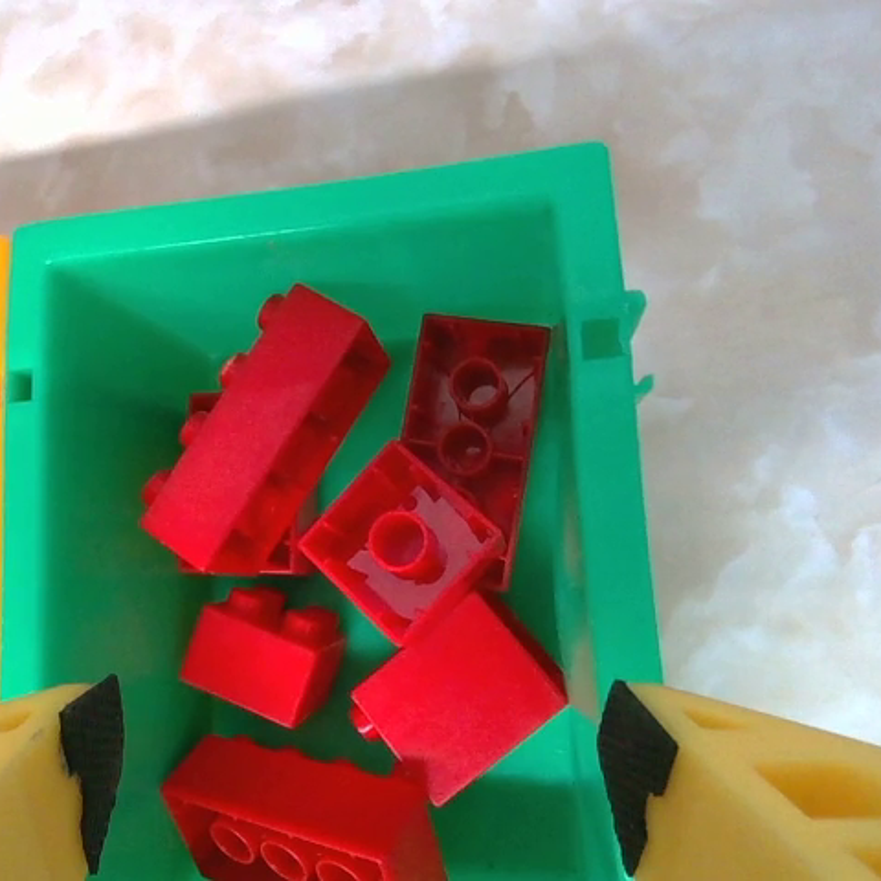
> Given the wrist camera frame, should the end effector be moved up or down to point directly at the red studded plastic brick at <263, 815>? Tell me briefly.
In the picture, down.
> Say whether the red lego at <470, 689> is left of the gripper.
No.
> How far above or below the gripper's pointing line is the green open-top plastic bin at <131, 307> in the wrist camera image? Tell me briefly.
2.9 cm up.
> The red studded plastic brick at <263, 815> sideways from the fingers: how far? Tell me briefly.
Roughly 2.1 cm to the left.
> Relative to the hand, does the green open-top plastic bin at <131, 307> fall on the left or right? Tell me briefly.
Left!
> How far ahead of the fingertips, along the approach axis, is the green open-top plastic bin at <131, 307>? Tell me briefly.
Around 9.6 cm forward.
> Is the red lego at <470, 689> beyond where the jaws end up after a 10 cm advance along their pointing direction?
No.
